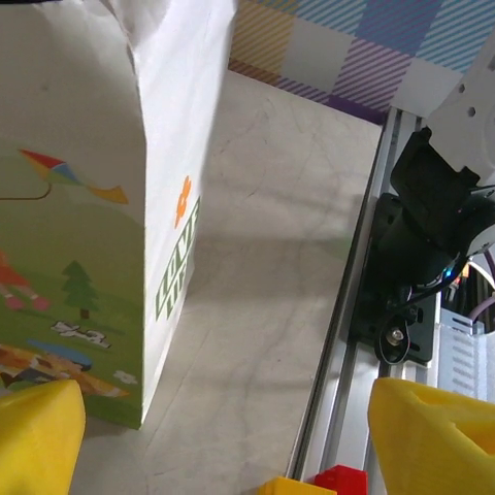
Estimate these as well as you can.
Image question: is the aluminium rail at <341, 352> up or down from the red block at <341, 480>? Up
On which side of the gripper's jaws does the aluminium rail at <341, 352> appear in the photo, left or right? Right
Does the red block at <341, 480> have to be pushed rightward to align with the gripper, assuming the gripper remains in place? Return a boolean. False
